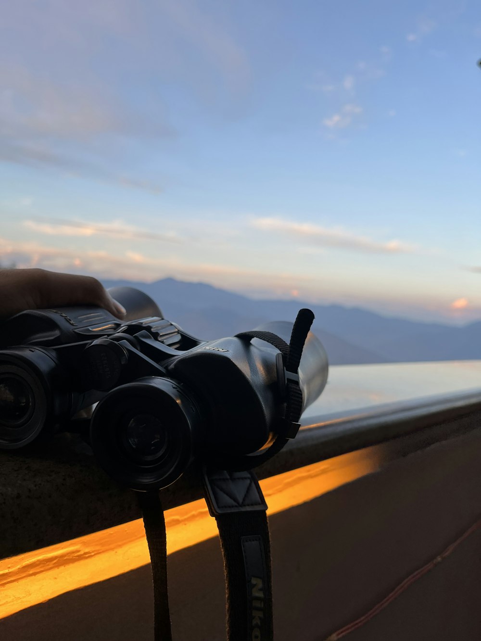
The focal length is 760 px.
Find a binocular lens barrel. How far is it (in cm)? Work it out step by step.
Position in the image: (145, 433)
Edge pixels: (112, 476), (182, 385)
Apparent span = sqrt((182 - 112)^2 + (476 - 385)^2) = 115 px
Actual span ≈ 4.3 cm
Distance from the camera = focal length * actual span / apparent span = 760 * 4.3 / 115 = 28.4 cm
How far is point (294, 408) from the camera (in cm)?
30.6
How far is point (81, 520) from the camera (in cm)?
30.6
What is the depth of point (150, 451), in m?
0.29
